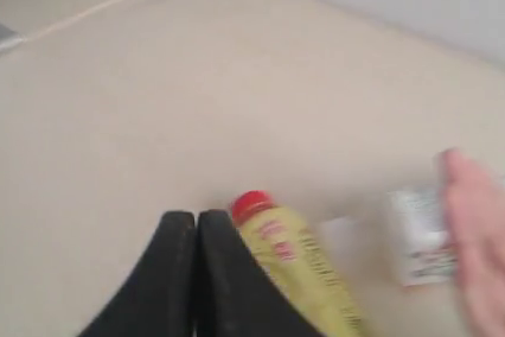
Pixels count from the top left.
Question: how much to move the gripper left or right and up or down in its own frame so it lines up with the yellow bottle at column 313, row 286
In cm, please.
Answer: right: 8.7cm and down: 19.9cm

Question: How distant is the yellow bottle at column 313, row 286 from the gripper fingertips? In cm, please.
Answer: 31.9cm

